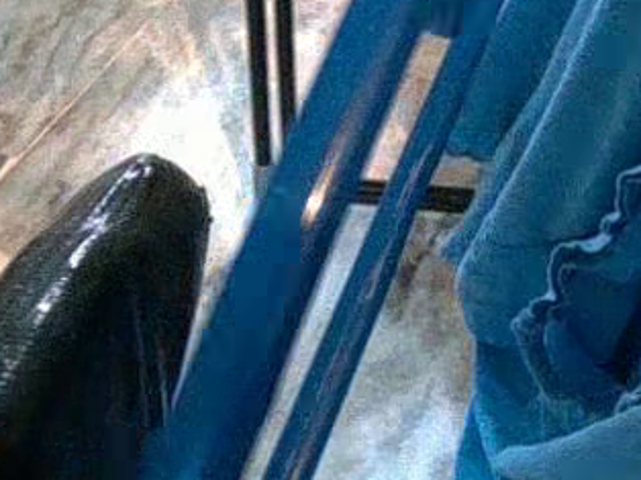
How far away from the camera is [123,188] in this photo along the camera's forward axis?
87mm

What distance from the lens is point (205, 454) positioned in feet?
0.255

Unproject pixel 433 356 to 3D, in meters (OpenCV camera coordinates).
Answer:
(0.112, 0.114, 0.818)

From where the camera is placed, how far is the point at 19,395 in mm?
64

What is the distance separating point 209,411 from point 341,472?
2.374 feet

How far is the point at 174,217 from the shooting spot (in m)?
0.089

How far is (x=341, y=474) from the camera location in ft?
2.542

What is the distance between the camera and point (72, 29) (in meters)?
1.035

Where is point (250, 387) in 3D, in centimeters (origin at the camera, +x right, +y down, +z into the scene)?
(-0.7, 1.4, 8.2)

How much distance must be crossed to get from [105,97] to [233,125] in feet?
0.521

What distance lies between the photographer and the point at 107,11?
3.427 feet

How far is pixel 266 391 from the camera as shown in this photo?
8.4cm

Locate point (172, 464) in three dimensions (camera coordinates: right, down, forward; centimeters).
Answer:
(-1.3, 2.0, 7.7)

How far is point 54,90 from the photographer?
99.6 cm
